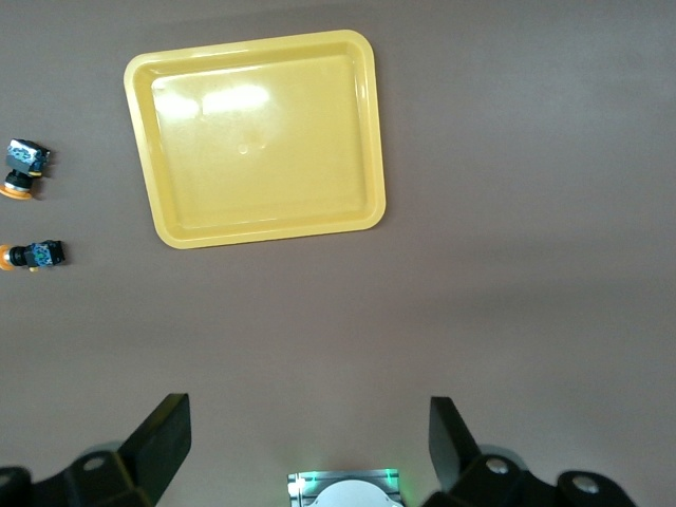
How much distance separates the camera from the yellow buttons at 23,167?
Approximately 565 mm
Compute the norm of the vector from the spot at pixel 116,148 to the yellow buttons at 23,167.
Approximately 124 mm
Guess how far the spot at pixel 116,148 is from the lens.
Approximately 589 mm
